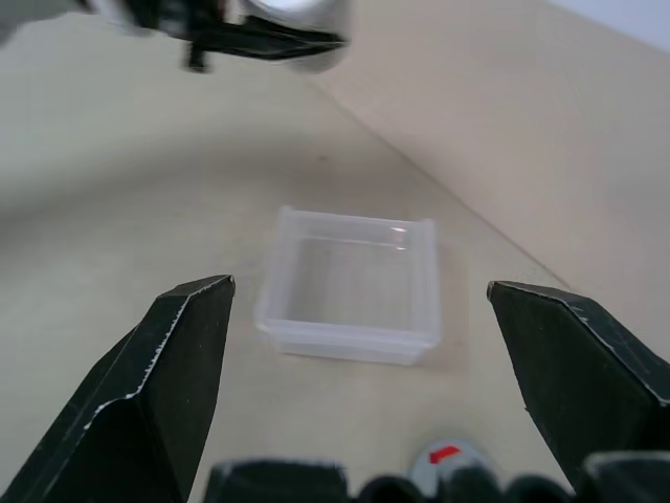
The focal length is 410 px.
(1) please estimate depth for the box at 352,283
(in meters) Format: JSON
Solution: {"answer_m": 0.308}
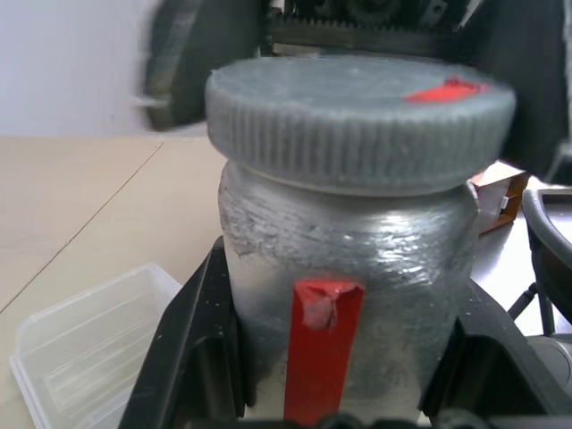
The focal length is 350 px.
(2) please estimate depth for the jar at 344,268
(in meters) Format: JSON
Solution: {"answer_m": 0.053}
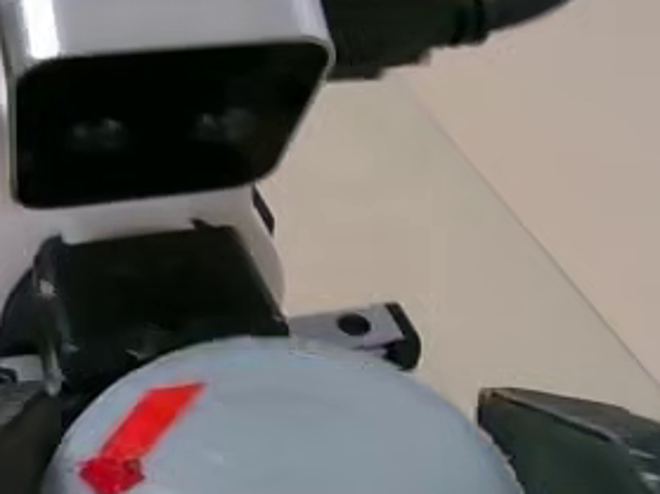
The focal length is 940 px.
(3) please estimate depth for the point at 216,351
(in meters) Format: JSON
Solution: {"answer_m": 0.102}
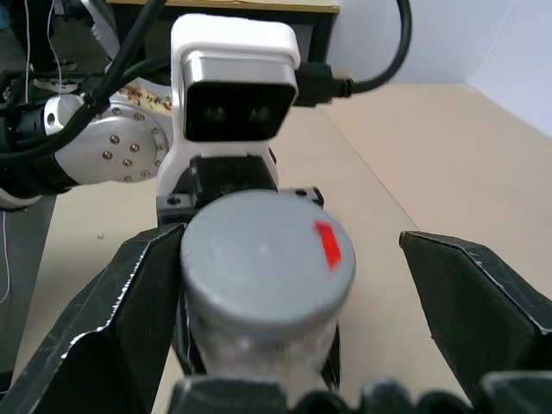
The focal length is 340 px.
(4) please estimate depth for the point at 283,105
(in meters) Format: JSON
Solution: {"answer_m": 0.137}
